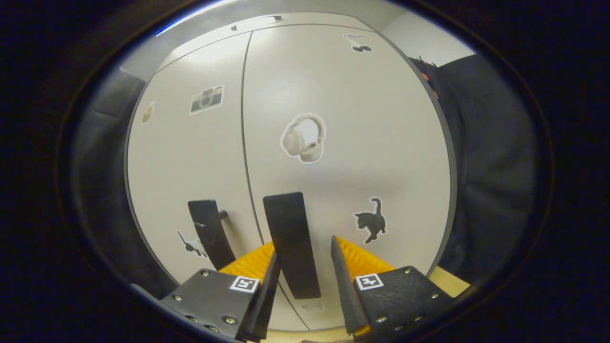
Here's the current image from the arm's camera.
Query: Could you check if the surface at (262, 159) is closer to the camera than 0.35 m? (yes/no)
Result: yes
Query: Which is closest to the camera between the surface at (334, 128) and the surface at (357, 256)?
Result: the surface at (357, 256)
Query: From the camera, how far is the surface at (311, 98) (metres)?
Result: 0.15 m
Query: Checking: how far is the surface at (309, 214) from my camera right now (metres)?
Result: 0.15 m
